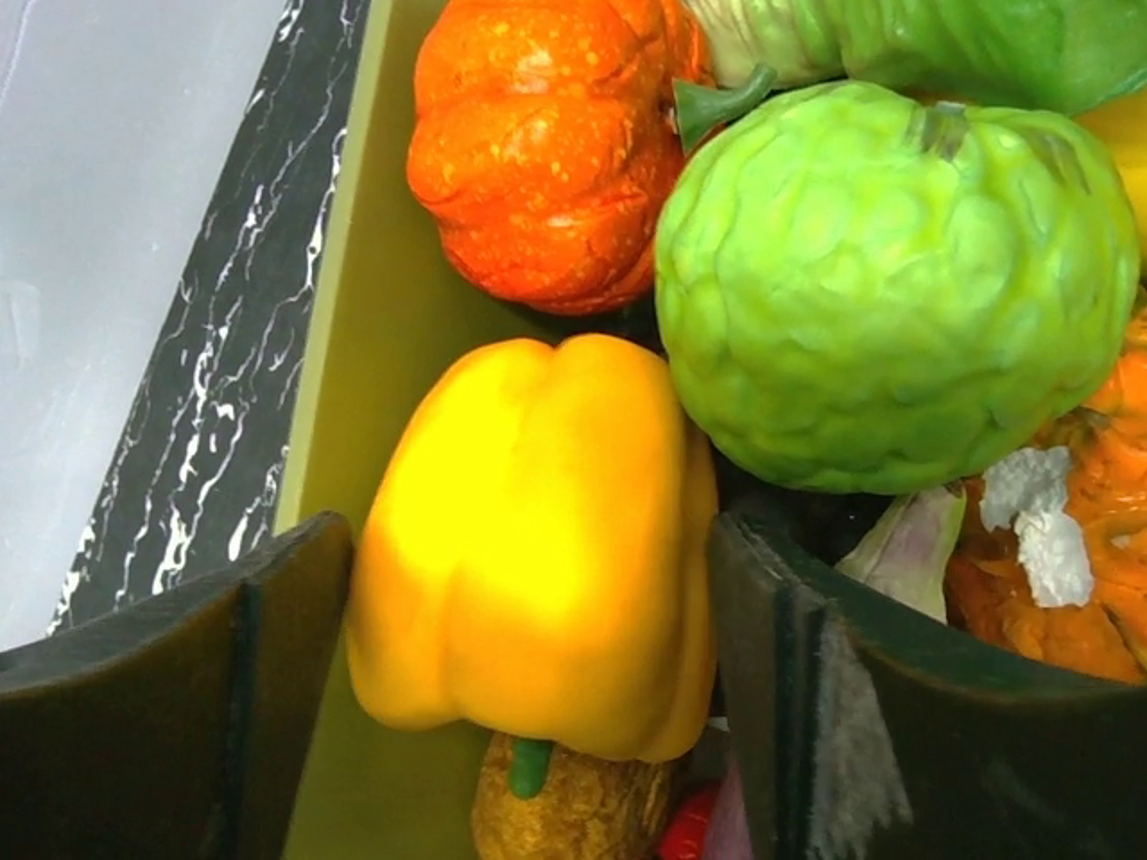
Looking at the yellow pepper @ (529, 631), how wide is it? 6.2 centimeters
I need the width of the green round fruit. 7.0 centimeters
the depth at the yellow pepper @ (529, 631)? 12.3 centimeters
